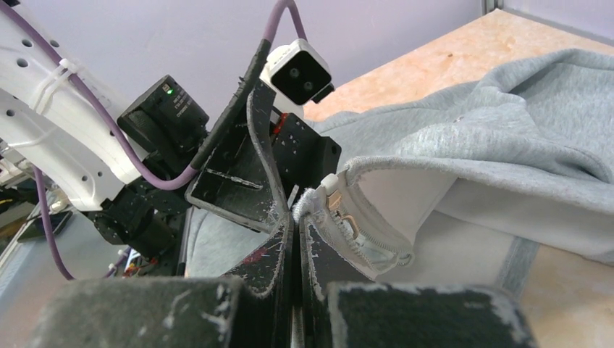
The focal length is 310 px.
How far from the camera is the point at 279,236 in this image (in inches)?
4.33

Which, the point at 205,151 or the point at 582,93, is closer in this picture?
the point at 205,151

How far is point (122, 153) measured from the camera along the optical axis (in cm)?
30.8

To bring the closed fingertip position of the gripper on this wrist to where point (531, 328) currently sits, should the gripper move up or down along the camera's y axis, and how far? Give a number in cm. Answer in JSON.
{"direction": "down", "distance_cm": 10.8}

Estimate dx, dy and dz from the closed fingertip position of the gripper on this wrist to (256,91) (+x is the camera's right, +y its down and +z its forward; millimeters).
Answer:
(-30, -78, 64)

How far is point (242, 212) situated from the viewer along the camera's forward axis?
0.614 ft

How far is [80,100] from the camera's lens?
0.938 ft

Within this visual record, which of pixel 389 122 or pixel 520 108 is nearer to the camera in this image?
pixel 520 108

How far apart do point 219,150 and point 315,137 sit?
0.304ft

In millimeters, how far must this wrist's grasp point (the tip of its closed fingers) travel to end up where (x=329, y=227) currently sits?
18

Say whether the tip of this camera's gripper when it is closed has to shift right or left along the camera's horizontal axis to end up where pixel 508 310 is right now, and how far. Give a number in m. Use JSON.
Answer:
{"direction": "right", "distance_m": 0.025}

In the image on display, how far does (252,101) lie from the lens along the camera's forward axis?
20.9 cm

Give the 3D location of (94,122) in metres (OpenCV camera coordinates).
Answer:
(-0.202, -0.051, 0.294)

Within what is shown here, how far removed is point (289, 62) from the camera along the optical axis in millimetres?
258

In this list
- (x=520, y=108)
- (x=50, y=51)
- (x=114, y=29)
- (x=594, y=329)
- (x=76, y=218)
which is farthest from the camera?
(x=76, y=218)

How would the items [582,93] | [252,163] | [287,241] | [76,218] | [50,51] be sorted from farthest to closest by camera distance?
[76,218]
[582,93]
[50,51]
[252,163]
[287,241]

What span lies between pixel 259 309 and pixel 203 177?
0.179m

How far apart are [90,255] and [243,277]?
27.86 inches

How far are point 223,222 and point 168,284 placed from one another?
0.420 m

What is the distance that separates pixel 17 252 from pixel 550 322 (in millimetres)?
1071

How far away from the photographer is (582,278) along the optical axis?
0.271 m

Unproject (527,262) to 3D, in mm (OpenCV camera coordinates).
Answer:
(209, 82, 294)

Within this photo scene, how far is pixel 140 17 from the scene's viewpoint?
590mm

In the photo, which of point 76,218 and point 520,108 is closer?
point 520,108

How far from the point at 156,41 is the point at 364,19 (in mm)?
427

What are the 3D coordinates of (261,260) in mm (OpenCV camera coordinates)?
(-13, 24, 88)

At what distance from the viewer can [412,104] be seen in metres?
0.466
